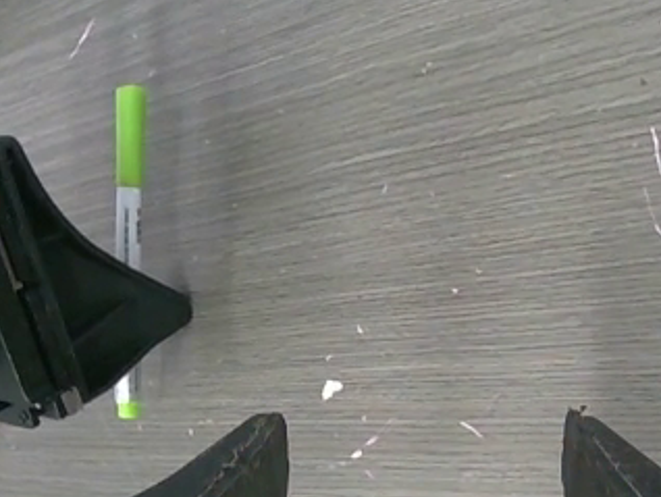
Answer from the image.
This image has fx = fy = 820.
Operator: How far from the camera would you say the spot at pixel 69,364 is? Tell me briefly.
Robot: I'd say 299mm.
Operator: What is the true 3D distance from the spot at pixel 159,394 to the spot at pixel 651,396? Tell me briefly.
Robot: approx 230mm
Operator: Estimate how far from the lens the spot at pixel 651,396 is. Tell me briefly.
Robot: That's 246mm.
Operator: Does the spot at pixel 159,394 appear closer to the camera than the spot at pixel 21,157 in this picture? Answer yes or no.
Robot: No.
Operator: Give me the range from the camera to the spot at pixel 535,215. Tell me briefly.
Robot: Close to 279mm.
